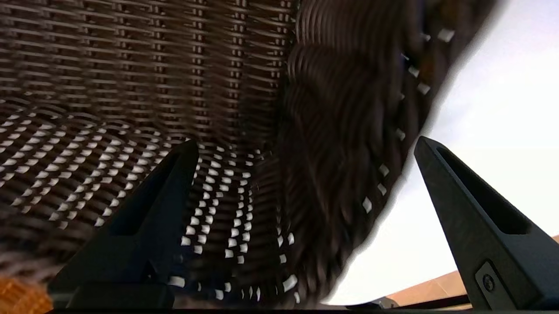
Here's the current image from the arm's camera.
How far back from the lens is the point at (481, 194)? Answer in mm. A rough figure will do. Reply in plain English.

Approximately 92mm.

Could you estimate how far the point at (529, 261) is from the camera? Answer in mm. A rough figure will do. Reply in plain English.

70mm from the camera.

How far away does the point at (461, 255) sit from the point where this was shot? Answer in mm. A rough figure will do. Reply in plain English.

93mm, roughly.

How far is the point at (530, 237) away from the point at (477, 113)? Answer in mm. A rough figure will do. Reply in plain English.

I get 191mm.

